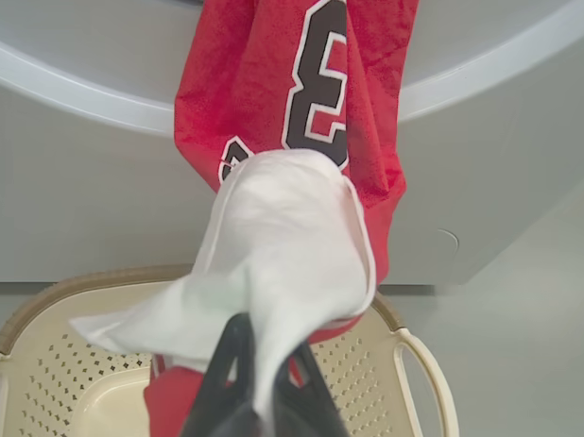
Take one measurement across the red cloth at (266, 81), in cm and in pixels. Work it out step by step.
Actual size ≈ 9.7 cm
Opposite edges: (184, 72), (397, 96)
Size in pixels = √((397 - 184)² + (96 - 72)²) = 214 px
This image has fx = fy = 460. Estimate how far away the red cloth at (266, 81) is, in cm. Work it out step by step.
Depth = focal length × actual size / size in pixels = 460 × 9.7 / 214 = 20.9 cm
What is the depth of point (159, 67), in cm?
22.5
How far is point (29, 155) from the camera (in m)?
0.25
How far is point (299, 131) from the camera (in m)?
0.20
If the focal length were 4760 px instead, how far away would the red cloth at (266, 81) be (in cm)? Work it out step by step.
Depth = focal length × actual size / size in pixels = 4760 × 9.7 / 214 = 215.8 cm
